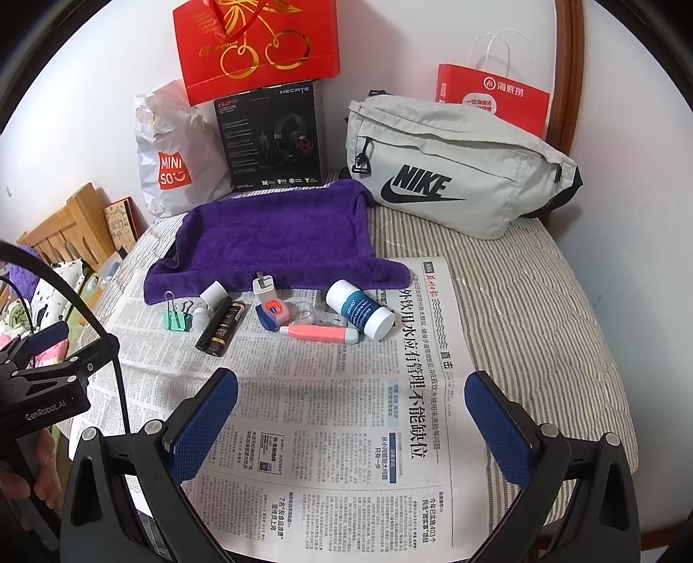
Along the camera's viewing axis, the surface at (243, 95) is 14.9 inches out.
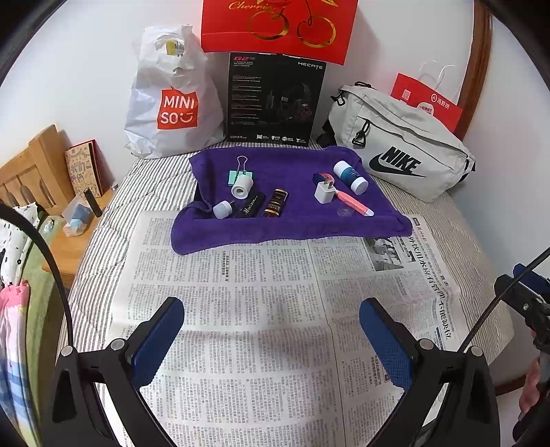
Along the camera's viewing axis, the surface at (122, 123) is 18.3 inches out.
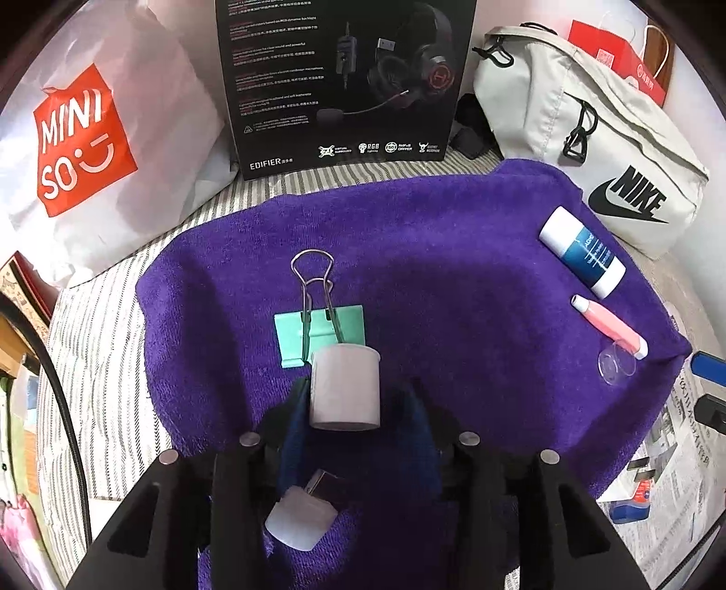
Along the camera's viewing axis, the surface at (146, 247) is 7.3 inches out.
